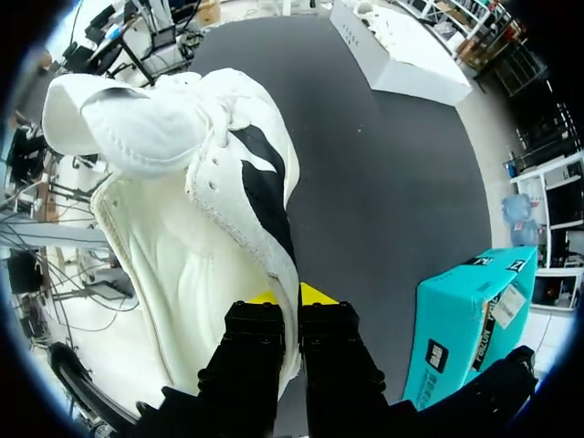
Query: What depth does the camera see the spot at (x=380, y=204) at, in cm?
Result: The spot at (x=380, y=204) sits about 29.2 centimetres away.
Query: What depth does the camera see the spot at (x=245, y=101) at, in cm?
Result: The spot at (x=245, y=101) sits about 12.2 centimetres away.
Query: What depth does the camera see the spot at (x=432, y=218) at, in cm?
Result: The spot at (x=432, y=218) sits about 29.2 centimetres away.
Query: What depth does the camera see the spot at (x=304, y=172) at, in cm?
Result: The spot at (x=304, y=172) sits about 29.4 centimetres away.
Query: What depth does the camera see the spot at (x=411, y=161) at, in cm?
Result: The spot at (x=411, y=161) sits about 30.4 centimetres away.
